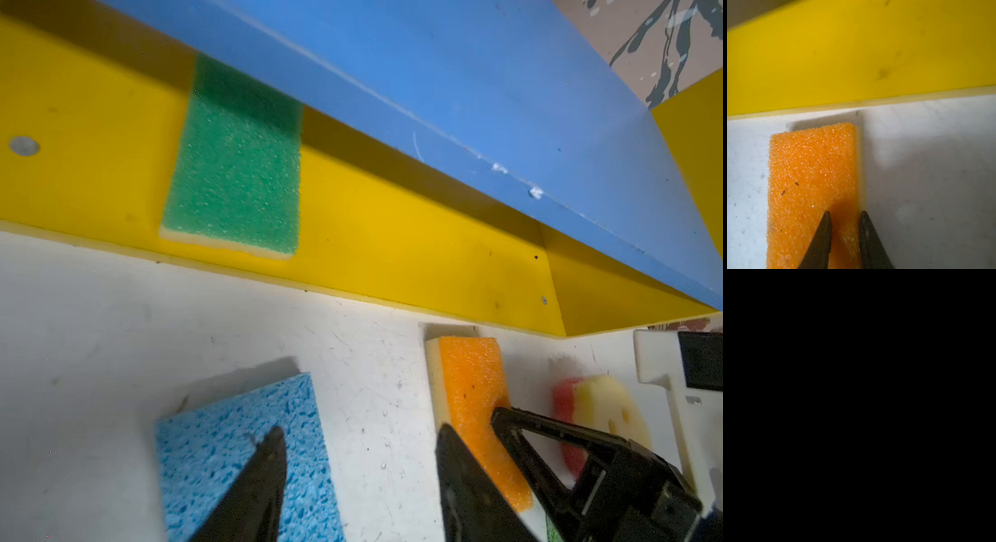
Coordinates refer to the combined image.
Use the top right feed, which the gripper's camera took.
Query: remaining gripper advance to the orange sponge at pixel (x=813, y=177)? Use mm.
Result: 15 mm
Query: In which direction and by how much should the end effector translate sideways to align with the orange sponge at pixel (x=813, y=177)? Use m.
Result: Left: 0.021 m
